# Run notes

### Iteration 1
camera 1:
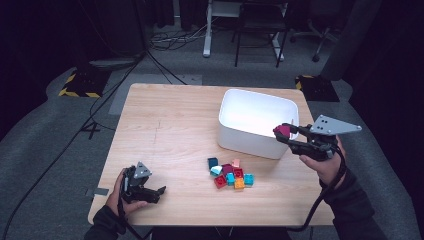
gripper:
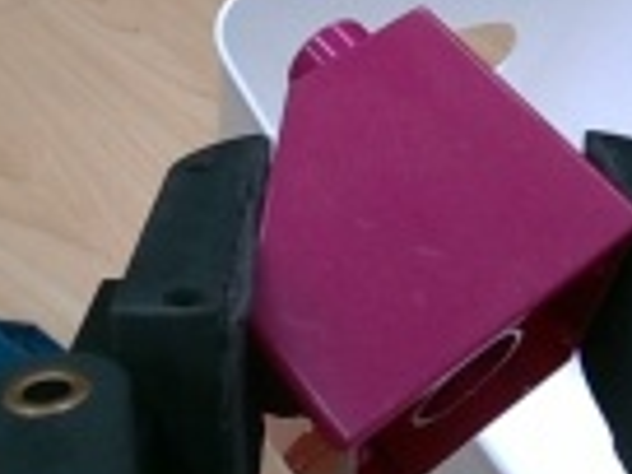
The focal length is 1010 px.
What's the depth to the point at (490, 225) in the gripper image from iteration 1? 91 millimeters

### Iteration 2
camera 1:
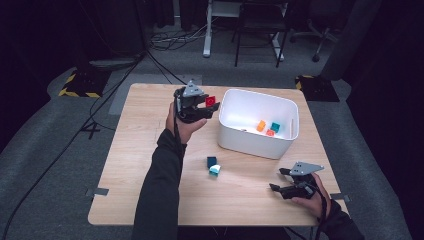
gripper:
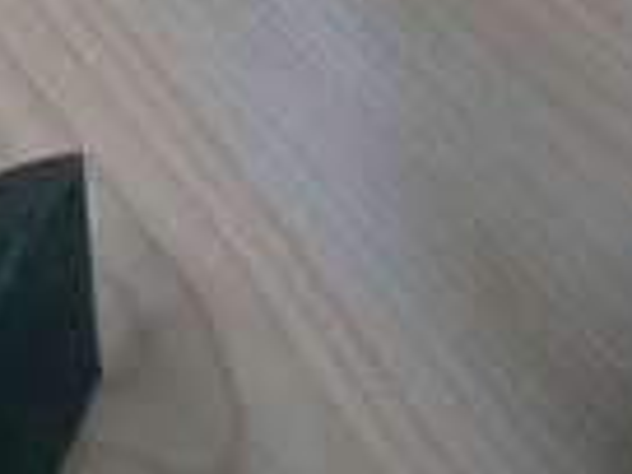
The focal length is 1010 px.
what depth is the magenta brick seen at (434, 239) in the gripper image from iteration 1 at 91 millimeters
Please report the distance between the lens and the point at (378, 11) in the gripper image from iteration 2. 124 millimeters
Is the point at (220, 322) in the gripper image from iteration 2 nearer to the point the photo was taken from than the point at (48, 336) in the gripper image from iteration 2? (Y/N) N
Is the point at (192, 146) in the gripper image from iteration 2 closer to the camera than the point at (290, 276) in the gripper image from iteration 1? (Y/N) N
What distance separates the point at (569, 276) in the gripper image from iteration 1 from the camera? 87 millimeters
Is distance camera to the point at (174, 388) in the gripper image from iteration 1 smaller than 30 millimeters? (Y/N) N
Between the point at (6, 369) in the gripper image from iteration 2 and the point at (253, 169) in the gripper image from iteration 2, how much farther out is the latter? 43 millimeters
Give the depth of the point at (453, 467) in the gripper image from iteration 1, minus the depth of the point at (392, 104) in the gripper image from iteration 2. 88 millimeters
